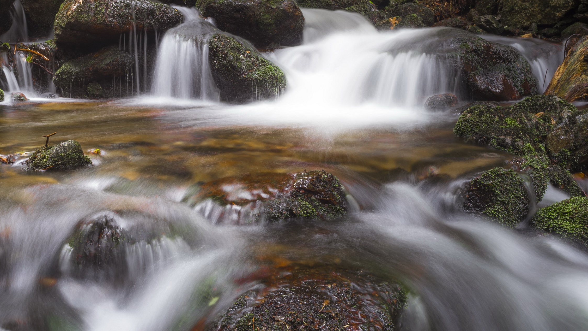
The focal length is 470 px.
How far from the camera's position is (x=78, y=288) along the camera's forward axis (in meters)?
3.10

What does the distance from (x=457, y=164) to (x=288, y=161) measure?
5.67 ft

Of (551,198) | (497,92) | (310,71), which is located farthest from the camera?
(310,71)

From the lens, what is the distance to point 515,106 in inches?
226

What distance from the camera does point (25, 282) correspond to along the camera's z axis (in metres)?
3.12

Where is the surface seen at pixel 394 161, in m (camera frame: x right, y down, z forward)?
(1.08, -0.05, 5.12)

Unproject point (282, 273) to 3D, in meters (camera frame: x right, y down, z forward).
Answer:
(-0.07, 0.65, 2.90)

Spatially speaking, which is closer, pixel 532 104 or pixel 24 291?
pixel 24 291

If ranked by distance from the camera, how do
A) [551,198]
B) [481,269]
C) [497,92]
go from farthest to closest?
[497,92], [551,198], [481,269]

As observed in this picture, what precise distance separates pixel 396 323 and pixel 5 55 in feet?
32.6

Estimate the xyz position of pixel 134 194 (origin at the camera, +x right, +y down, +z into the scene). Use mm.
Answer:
(-1401, 245, 4080)

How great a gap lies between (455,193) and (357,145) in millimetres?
1754

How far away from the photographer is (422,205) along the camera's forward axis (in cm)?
435

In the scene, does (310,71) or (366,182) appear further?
(310,71)

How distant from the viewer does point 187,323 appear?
9.01ft

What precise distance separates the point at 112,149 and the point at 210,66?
12.6 ft

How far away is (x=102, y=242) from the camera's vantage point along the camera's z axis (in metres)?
3.20

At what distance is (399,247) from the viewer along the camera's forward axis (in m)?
3.59

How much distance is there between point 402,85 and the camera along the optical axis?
820 cm

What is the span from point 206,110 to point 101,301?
5.40 metres

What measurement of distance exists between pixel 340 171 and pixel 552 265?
1.92 meters

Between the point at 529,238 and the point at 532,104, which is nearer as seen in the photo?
the point at 529,238

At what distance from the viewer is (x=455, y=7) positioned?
10889 mm
